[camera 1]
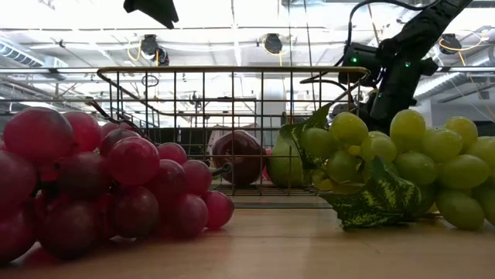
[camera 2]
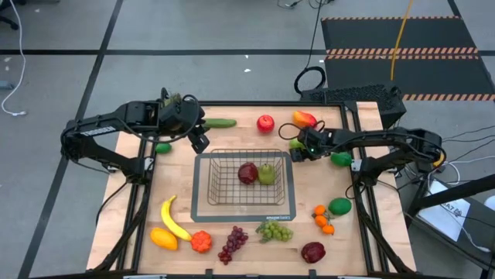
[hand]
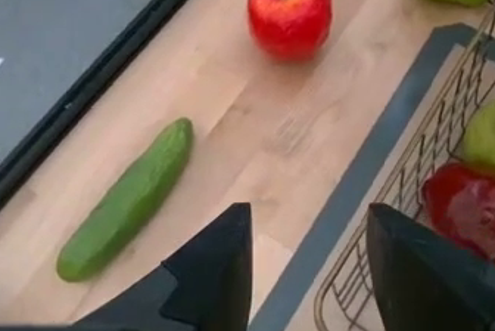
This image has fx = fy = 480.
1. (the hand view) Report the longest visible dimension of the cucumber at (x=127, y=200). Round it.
0.16 meters
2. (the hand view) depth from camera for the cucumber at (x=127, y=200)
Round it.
0.39 meters
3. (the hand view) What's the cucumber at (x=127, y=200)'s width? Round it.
0.04 meters
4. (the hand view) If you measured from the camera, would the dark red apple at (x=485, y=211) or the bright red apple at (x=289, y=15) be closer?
the dark red apple
